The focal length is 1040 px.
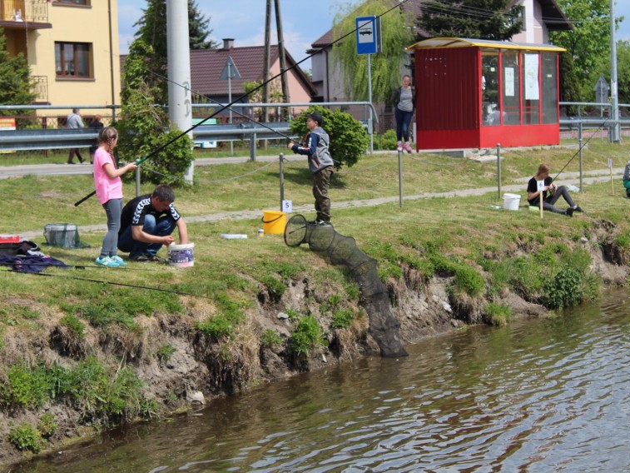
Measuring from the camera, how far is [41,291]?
963 cm

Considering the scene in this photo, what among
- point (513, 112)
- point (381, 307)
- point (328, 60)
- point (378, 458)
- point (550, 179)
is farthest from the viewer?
point (328, 60)

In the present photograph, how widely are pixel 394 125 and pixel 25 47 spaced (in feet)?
75.6

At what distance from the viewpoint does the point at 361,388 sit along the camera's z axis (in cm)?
1062

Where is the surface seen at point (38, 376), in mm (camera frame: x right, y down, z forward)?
(-2285, 1160, 8611)

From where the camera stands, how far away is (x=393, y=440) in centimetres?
886

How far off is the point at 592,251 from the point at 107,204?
8.83 m

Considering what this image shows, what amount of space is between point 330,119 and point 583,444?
12538 mm

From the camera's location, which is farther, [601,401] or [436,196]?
[436,196]

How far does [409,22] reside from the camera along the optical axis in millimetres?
58199

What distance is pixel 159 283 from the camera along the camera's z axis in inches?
415

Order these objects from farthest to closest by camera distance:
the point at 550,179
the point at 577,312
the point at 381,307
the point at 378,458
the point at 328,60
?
1. the point at 328,60
2. the point at 550,179
3. the point at 577,312
4. the point at 381,307
5. the point at 378,458

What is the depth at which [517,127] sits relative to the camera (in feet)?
90.5

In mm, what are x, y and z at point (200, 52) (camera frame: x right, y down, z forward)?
(-6977, -11148, 63382)

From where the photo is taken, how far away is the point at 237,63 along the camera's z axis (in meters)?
62.0

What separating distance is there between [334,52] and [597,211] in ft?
137

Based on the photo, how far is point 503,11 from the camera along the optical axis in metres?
50.6

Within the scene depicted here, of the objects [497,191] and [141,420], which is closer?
[141,420]

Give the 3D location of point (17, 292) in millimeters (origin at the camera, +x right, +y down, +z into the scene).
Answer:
(-2705, 510, 9450)

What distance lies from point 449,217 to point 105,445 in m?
8.90

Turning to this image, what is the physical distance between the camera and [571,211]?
1786 cm

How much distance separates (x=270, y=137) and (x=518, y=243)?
333 inches

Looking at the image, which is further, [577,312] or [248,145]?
[248,145]
